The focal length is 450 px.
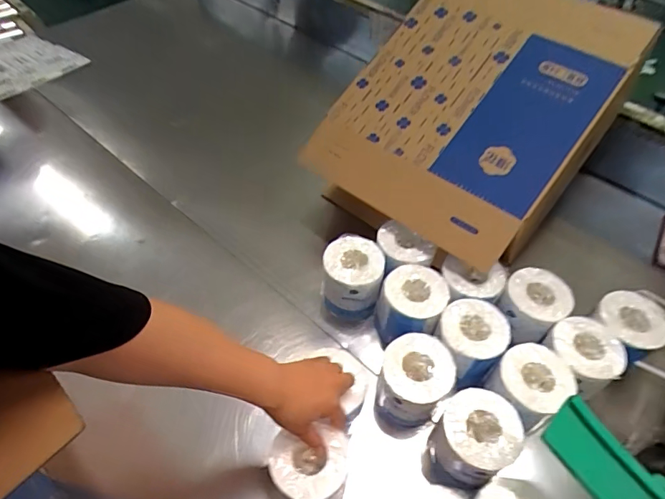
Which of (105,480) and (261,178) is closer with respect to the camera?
(105,480)

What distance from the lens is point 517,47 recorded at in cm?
82.1

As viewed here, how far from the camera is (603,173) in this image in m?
1.08

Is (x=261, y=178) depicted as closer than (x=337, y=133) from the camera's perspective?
No

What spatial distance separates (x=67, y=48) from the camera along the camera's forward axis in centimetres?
133.6

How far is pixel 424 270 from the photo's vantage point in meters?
0.73

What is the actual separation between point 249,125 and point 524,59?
2.741 feet

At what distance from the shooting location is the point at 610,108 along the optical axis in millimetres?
767

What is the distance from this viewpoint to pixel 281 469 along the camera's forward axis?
1.739 ft

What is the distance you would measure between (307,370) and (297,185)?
2.405 ft

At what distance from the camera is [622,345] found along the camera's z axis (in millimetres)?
656

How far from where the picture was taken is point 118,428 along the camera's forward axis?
26.22 inches

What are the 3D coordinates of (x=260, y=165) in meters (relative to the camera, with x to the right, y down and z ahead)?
(-0.208, -0.244, 1.307)

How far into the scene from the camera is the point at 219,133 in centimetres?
141.7

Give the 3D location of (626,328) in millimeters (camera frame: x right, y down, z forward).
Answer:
(441, 119, 676)

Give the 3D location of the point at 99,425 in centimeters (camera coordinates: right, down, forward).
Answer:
(-34.0, 25.8, 66.1)

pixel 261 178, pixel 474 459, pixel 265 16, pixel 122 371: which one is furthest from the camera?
pixel 265 16

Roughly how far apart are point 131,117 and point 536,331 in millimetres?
1306

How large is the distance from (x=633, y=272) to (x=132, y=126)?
4.569 feet

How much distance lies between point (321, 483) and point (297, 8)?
134.8cm

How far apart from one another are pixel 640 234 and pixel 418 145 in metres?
0.74

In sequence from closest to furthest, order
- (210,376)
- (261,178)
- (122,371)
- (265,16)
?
(122,371) < (210,376) < (261,178) < (265,16)

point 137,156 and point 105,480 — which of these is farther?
point 137,156
